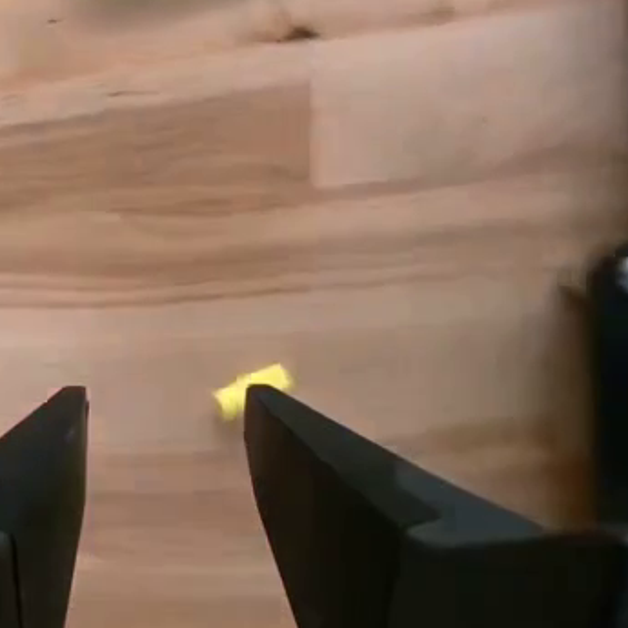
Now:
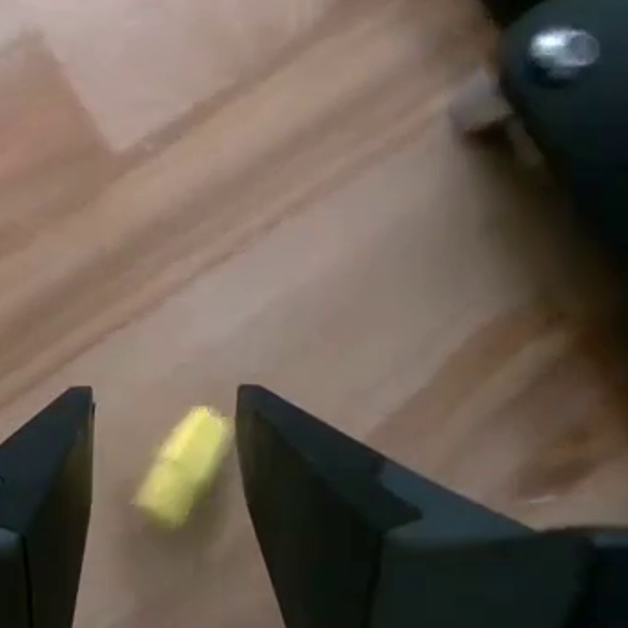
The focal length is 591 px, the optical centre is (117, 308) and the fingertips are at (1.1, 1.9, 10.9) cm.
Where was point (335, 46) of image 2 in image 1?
[501, 186]
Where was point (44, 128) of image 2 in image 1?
[281, 149]
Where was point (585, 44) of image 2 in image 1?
out of view
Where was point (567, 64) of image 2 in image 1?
out of view
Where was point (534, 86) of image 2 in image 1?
[609, 289]
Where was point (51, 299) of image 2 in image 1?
[223, 256]
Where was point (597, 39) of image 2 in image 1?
out of view
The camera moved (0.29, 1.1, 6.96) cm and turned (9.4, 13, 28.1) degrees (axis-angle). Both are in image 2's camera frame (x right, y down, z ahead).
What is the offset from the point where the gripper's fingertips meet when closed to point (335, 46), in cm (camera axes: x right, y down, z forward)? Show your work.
Same point in image 1: (501, 186)
Lens distortion: small
With the camera's turn undone = (501, 186) rotated by (-9.4, -13, -28.1) degrees = (262, 174)
Parallax in y = 174 - 46 = 128 px
Pixels from centre = 174 - 308 = -134 px
Depth = (focal length · move down - pixels from centre · move ahead) / parallax = (591 · 1.1 - (-134) · 6.96) / 128 = (650.1 - (-932.64)) / 128 = 1582.74 / 128 = 12.4 cm
Right of the camera = (x - centre x) · depth / focal length = (335 - 117) · 12.4 / 591 = 4.6 cm
Down from the camera = (y - centre y) · depth / focal length = (46 - 308) · 12.4 / 591 = -5.5 cm
From the fingertips = (right, down, depth) - fingertips = (4.6, -5.5, 12.4) - (1.1, 1.9, 10.9) = (3.5, -7.4, 1.5) cm
Between the fingers? no
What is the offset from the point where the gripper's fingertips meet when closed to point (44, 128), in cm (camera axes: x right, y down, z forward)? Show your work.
Same point in image 1: (281, 149)
Lens distortion: small
With the camera's turn undone = (281, 149) rotated by (-9.4, -13, -28.1) degrees = (79, 225)
Parallax in y = 225 - 128 = 97 px
Pixels from centre = 225 - 308 = -83 px
Depth = (focal length · move down - pixels from centre · move ahead) / parallax = (591 · 1.1 - (-83) · 6.96) / 97 = (650.1 - (-577.68)) / 97 = 1227.78 / 97 = 12.7 cm
Right of the camera = (x - centre x) · depth / focal length = (44 - 117) · 12.7 / 591 = -1.6 cm
Down from the camera = (y - centre y) · depth / focal length = (128 - 308) · 12.7 / 591 = -3.9 cm
From the fingertips = (right, down, depth) - fingertips = (-1.6, -3.9, 12.7) - (1.1, 1.9, 10.9) = (-2.7, -5.8, 1.8) cm
Between the fingers? no
